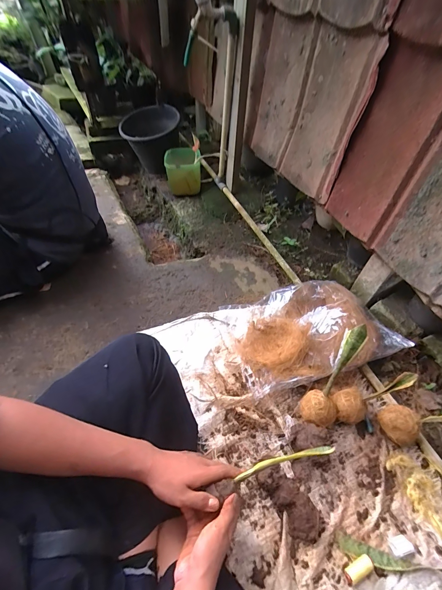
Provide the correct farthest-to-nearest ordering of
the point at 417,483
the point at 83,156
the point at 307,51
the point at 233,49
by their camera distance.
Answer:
the point at 83,156 > the point at 233,49 > the point at 307,51 > the point at 417,483

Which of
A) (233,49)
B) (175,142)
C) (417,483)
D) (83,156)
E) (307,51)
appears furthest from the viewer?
(83,156)

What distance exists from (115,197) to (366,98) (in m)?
1.003

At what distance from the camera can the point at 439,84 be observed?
0.526 m

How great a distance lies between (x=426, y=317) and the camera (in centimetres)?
82.3

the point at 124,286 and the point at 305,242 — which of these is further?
the point at 305,242

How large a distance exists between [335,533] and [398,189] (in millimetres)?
741

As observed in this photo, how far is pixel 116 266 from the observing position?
101.4 cm

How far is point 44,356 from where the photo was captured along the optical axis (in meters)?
0.791

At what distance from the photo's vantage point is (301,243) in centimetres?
114.4

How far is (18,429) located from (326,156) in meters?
0.901

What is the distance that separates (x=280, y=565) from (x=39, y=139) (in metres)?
1.026

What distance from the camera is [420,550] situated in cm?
57.1

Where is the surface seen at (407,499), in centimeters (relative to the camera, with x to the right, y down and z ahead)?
(40.3, 44.3, 61.7)

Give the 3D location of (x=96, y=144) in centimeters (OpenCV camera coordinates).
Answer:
(-61.4, -73.7, 140.2)

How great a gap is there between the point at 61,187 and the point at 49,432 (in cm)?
60.8

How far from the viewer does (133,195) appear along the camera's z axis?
1.584 m

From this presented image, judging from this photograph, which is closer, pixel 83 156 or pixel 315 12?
pixel 315 12

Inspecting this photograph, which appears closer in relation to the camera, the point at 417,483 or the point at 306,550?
the point at 306,550

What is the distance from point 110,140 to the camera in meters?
1.413

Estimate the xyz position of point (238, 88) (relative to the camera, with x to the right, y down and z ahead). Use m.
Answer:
(0.061, -0.724, 1.000)

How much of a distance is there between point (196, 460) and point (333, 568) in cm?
36.1

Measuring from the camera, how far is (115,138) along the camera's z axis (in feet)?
4.618
